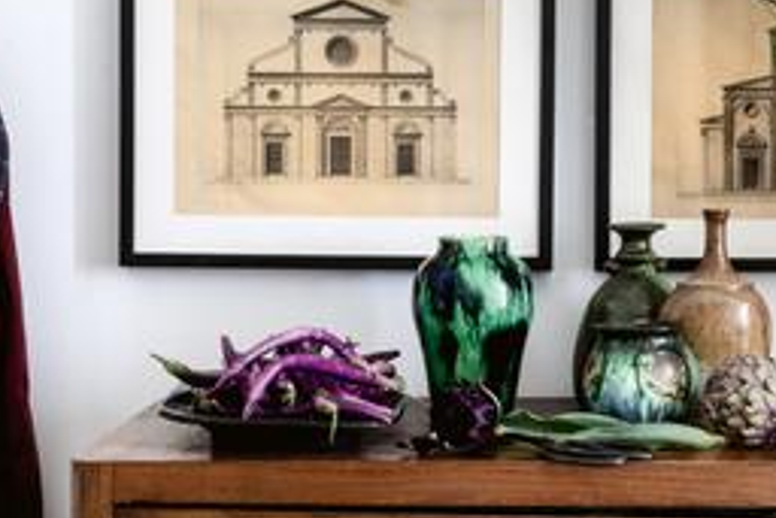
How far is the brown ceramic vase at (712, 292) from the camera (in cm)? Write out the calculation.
Endpoints: (703, 211), (768, 359)
Real size ≈ 17.7 cm
Size in pixels = √((768 - 703)² + (359 - 211)²) = 162 px
Focal length ≈ 1980 px
Distance = focal length · real size / size in pixels = 1980 · 17.7 / 162 = 216.3 cm
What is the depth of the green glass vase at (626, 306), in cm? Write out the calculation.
Endpoints: (645, 220), (581, 403)
Real size ≈ 20.9 cm
Size in pixels = √((645 - 581)² + (403 - 220)²) = 194 px
Distance = focal length · real size / size in pixels = 1980 · 20.9 / 194 = 213.3 cm
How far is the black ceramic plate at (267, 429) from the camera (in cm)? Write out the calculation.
Endpoints: (160, 414), (398, 432)
Real size ≈ 23.8 cm
Size in pixels = √((398 - 160)² + (432 - 414)²) = 239 px
Distance = focal length · real size / size in pixels = 1980 · 23.8 / 239 = 197.2 cm
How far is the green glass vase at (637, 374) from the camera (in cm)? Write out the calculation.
Endpoints: (576, 381), (698, 381)
Real size ≈ 12.7 cm
Size in pixels = 698 - 576 = 122 px
Distance = focal length · real size / size in pixels = 1980 · 12.7 / 122 = 206.1 cm
